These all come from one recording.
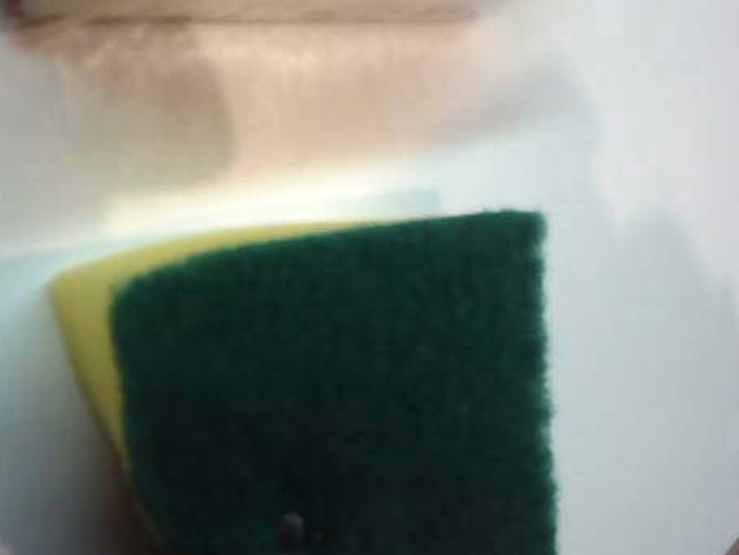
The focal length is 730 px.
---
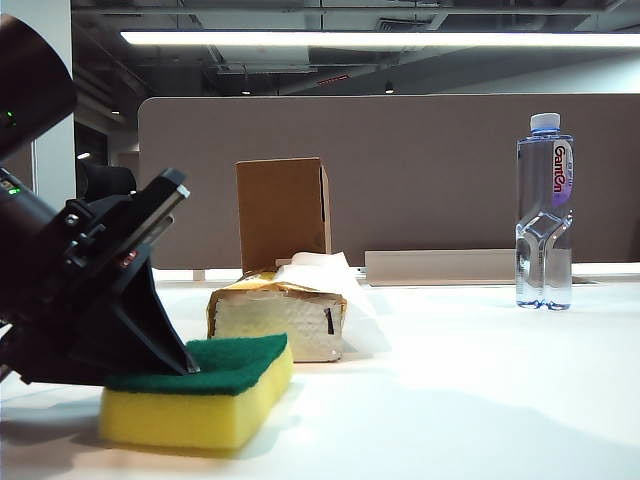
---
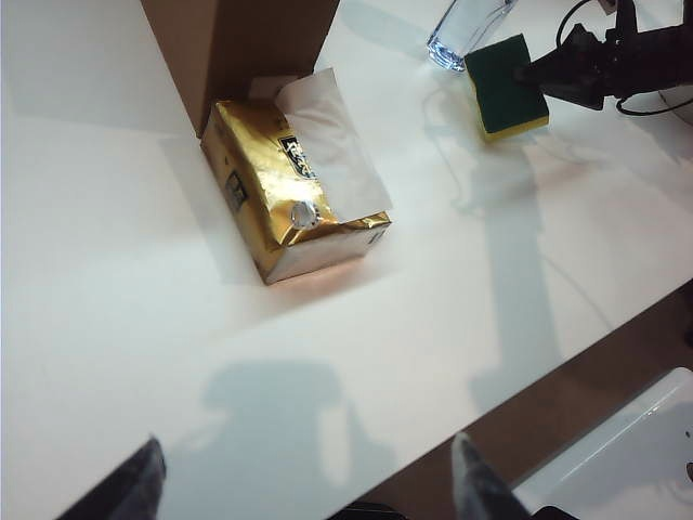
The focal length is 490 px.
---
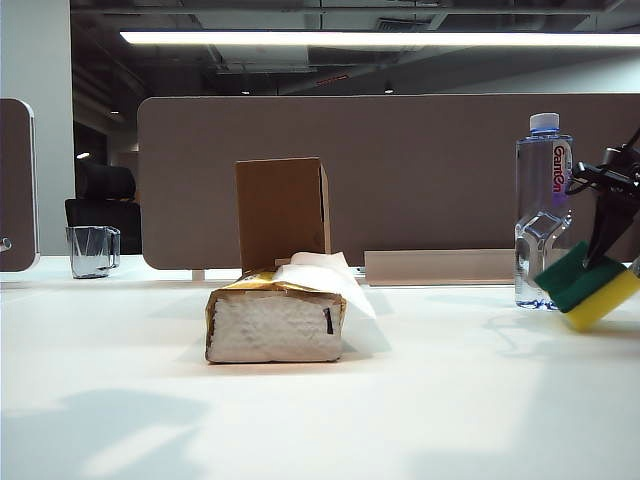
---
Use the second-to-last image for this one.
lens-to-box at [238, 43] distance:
13.6 in.
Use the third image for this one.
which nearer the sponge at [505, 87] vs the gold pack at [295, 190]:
The gold pack.
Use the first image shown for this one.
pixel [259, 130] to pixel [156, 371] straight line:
2.0 in.
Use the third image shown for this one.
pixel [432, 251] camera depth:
18.4 in.
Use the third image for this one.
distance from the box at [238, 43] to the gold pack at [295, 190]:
4.2 in.
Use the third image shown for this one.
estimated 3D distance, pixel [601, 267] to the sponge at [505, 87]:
9.0 in.
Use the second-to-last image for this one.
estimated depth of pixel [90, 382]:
12.0 in.
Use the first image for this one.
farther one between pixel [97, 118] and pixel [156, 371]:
Pixel [97, 118].
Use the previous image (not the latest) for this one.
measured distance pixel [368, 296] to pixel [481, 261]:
5.4 in.
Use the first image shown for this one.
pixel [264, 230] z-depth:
4.5 in.
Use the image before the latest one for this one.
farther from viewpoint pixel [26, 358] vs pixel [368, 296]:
Pixel [368, 296].
